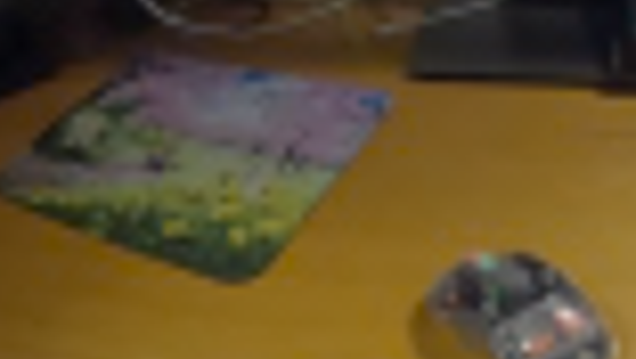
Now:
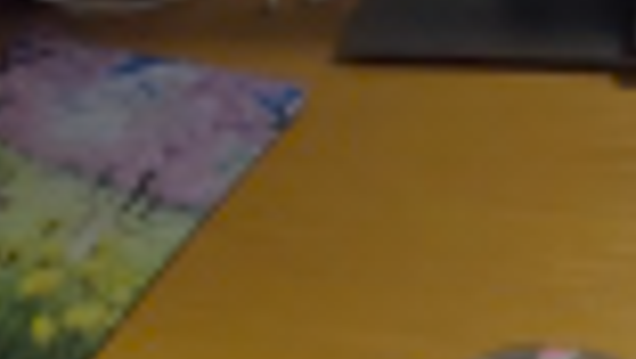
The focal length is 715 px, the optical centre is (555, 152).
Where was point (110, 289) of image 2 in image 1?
[285, 211]
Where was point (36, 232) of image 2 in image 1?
[213, 181]
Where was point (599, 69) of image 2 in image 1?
[586, 85]
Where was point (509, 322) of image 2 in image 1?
[546, 221]
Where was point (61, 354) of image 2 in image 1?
[257, 249]
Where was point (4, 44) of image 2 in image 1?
[129, 59]
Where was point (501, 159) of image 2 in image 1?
[530, 137]
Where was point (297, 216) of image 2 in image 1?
[406, 168]
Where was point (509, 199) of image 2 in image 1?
[538, 159]
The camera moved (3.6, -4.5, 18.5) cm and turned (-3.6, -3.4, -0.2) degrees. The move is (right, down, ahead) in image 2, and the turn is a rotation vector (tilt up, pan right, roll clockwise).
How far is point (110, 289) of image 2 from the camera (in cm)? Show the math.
In image 1: (285, 211)
Lens distortion: too large to triangulate
Depth by eye ~ 23.7 cm
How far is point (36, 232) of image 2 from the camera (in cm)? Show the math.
In image 1: (213, 181)
Lens distortion: too large to triangulate
Depth by eye ~ 25.7 cm
